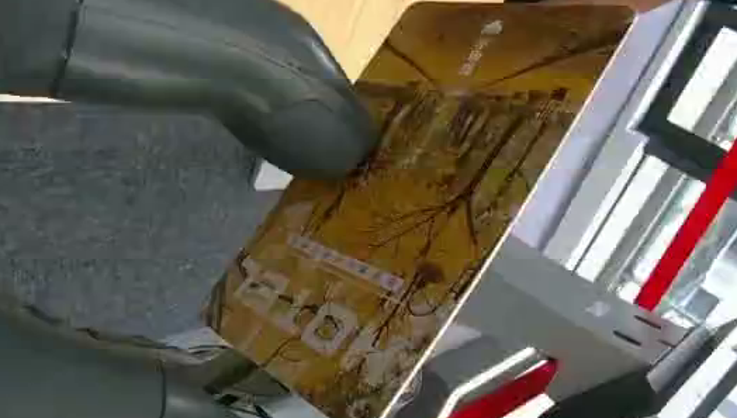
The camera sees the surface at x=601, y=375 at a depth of 1031mm.
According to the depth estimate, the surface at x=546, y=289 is 1110mm from the camera.
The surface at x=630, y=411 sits 917mm from the camera.
